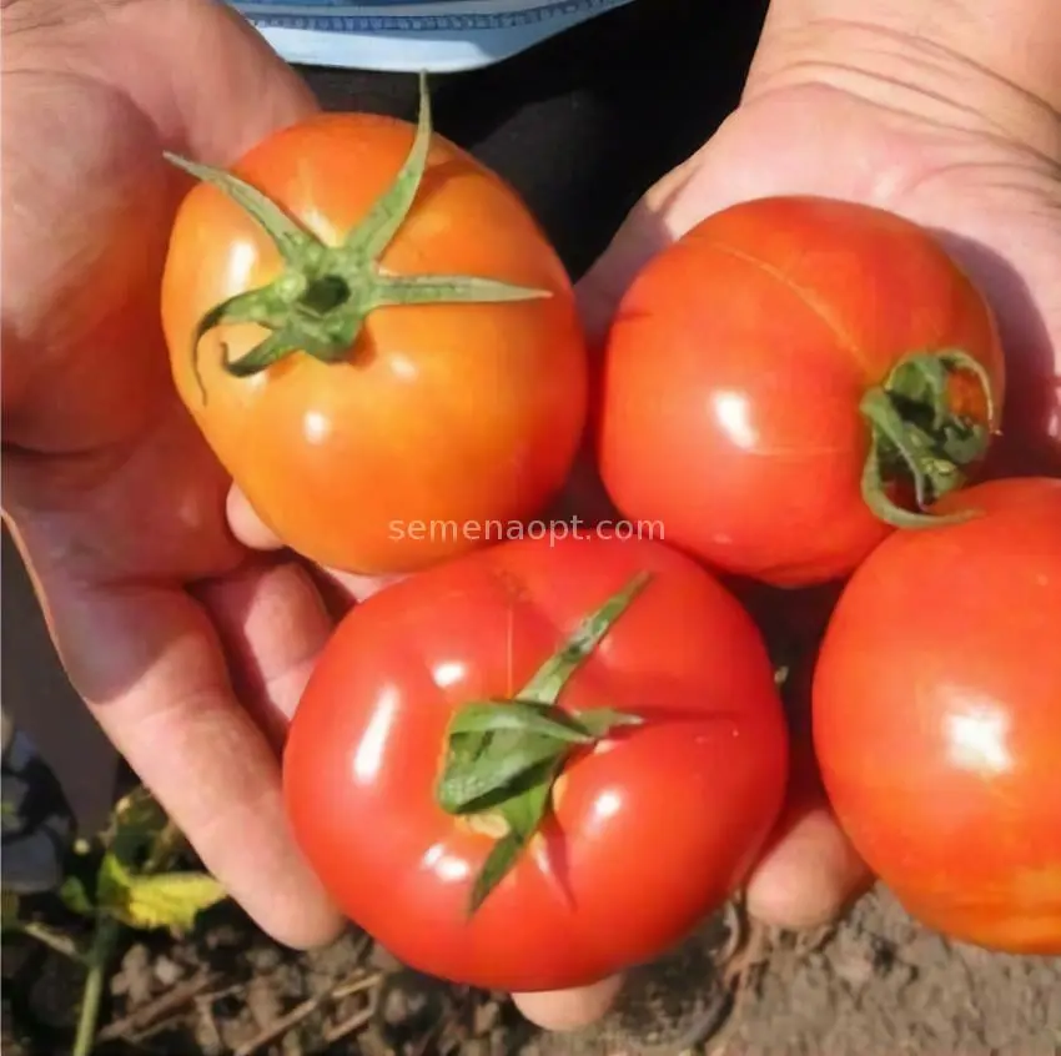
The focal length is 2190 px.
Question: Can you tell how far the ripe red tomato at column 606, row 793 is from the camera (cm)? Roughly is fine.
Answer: 37 centimetres

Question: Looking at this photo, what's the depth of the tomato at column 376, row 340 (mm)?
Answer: 372 millimetres

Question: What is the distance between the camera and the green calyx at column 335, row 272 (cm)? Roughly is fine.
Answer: 37 centimetres

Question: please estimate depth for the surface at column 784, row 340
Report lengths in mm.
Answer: 381 millimetres

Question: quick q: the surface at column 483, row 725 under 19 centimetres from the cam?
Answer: no

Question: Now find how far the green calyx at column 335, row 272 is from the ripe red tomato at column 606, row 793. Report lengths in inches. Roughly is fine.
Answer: 4 inches

